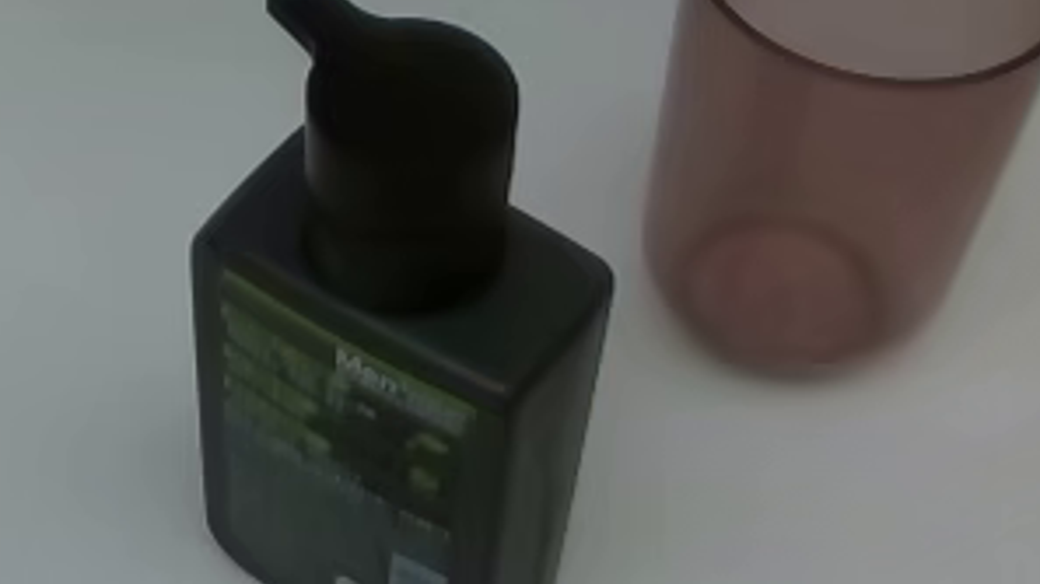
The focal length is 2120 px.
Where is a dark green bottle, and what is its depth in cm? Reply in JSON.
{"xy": [400, 382], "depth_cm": 32.8}
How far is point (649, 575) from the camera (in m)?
0.417
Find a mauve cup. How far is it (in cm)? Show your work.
Position in the image: (852, 96)
Edge pixels: (673, 23), (1000, 175)
Apparent span = √((1000 − 673)² + (175 − 23)²) = 361 px
Real span ≈ 6.6 cm
Depth = focal length × real span ÷ apparent span = 2120 × 6.6 ÷ 361 = 38.8 cm
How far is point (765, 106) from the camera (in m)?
0.375
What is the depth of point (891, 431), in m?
0.436
